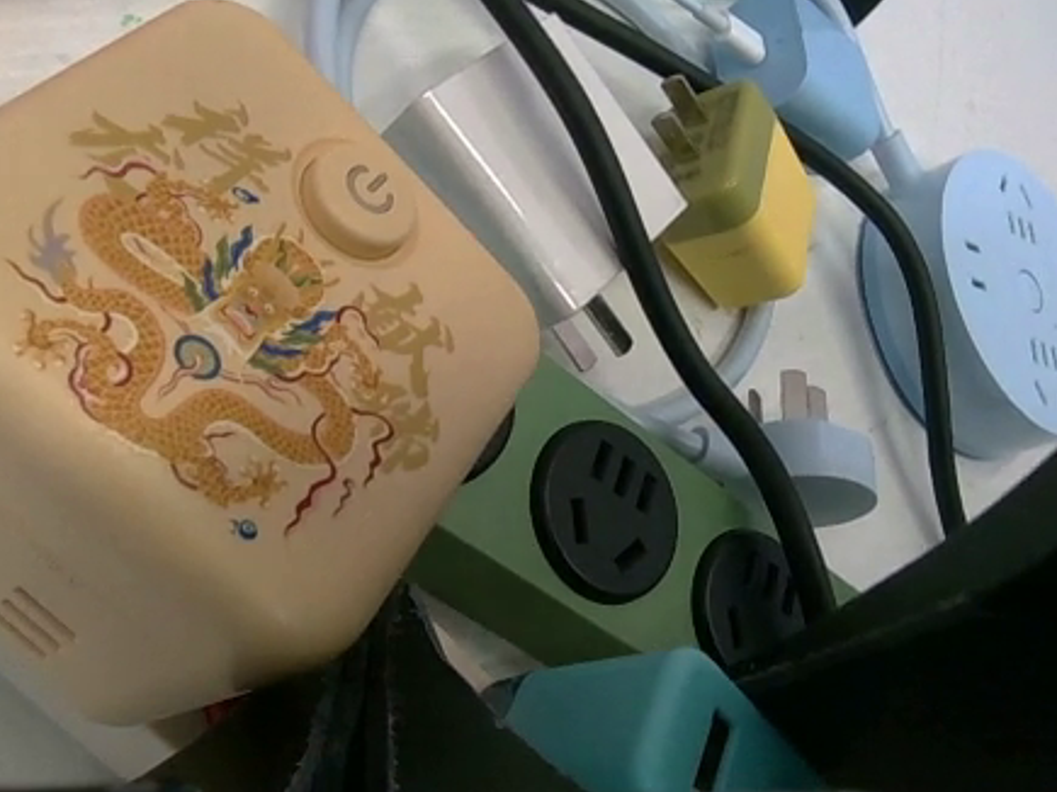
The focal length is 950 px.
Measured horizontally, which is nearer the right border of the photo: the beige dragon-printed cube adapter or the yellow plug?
The yellow plug.
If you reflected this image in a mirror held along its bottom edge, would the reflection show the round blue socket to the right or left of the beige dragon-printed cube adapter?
Right.
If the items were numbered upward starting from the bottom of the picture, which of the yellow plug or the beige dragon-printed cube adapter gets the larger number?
The yellow plug.
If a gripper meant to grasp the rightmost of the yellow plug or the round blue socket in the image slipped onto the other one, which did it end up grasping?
The yellow plug.
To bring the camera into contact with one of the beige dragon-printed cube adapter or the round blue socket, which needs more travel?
The round blue socket.
